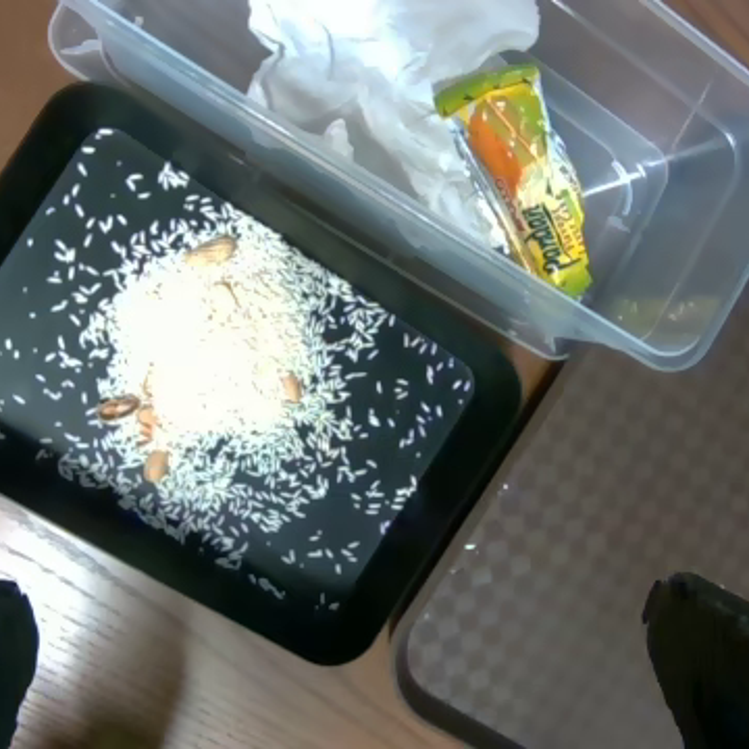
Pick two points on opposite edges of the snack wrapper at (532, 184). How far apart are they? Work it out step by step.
Actual span ≈ 5.0 cm
Edge pixels: (486, 201), (574, 169)
Span in the image = √((574 - 486)² + (201 - 169)²) = 94 px
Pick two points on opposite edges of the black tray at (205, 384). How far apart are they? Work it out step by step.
Actual span ≈ 20.9 cm
Edge pixels: (102, 546), (318, 207)
Span in the image = √((318 - 102)² + (546 - 207)²) = 402 px
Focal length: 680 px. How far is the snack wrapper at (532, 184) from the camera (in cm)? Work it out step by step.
Depth = focal length × actual span / span in the image = 680 × 5.0 / 94 = 36.2 cm
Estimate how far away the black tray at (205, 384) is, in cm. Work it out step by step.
Depth = focal length × actual span / span in the image = 680 × 20.9 / 402 = 35.4 cm
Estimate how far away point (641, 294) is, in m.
0.353
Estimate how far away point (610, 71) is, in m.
0.335
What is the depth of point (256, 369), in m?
0.362
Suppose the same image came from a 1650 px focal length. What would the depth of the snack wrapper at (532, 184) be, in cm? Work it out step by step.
Depth = focal length × actual span / span in the image = 1650 × 5.0 / 94 = 87.8 cm
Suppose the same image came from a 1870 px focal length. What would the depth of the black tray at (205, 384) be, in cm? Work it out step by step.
Depth = focal length × actual span / span in the image = 1870 × 20.9 / 402 = 97.2 cm
